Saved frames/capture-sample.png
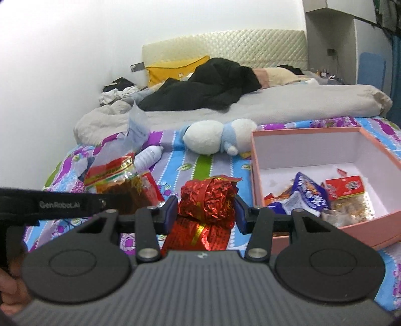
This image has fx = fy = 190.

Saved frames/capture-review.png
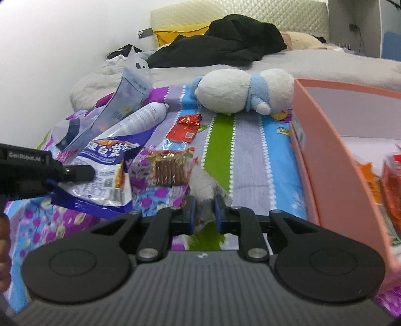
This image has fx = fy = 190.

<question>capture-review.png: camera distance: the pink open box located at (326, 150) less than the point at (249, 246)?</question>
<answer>nope</answer>
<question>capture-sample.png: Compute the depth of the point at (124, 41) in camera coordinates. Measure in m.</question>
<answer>about 1.73 metres</answer>
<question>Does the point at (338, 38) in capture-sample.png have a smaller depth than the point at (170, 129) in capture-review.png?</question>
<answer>nope</answer>
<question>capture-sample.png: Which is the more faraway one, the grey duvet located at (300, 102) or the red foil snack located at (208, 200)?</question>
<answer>the grey duvet</answer>
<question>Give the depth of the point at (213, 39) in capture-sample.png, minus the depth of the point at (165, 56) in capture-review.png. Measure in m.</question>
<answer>0.98 metres</answer>
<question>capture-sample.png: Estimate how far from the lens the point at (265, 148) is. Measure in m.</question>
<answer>about 0.46 metres</answer>
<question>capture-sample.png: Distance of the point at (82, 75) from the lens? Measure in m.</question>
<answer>about 1.37 metres</answer>
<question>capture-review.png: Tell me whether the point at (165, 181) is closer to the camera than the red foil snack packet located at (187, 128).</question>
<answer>yep</answer>
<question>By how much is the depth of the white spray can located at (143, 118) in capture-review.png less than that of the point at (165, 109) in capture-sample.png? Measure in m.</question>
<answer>0.44 metres</answer>
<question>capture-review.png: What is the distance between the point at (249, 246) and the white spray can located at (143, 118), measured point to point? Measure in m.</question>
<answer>about 0.40 metres</answer>
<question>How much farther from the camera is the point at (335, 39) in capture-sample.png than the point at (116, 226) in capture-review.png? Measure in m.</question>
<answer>1.34 metres</answer>
